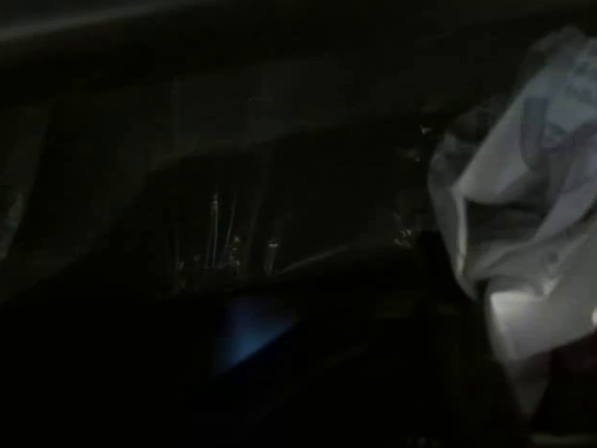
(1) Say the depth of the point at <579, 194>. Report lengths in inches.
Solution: roughly 4.7 in
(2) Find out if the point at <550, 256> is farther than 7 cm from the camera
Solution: yes
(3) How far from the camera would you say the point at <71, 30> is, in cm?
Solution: roughly 9.8 cm
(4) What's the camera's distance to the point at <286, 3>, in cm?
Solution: roughly 9.7 cm
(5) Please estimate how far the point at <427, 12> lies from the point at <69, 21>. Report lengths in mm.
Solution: roughly 50 mm
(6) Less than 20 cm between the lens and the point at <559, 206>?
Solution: yes
